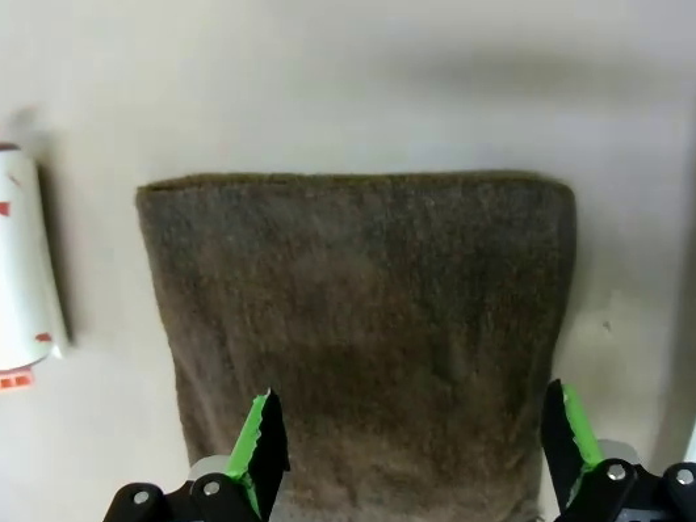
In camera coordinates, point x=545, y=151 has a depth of 139 millimeters.
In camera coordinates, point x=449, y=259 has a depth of 149 millimeters.
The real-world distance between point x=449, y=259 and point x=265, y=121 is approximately 81 millimeters.
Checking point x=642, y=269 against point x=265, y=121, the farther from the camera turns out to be point x=265, y=121.
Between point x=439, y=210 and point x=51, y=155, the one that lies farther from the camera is point x=51, y=155.
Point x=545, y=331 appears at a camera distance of 147 millimeters.
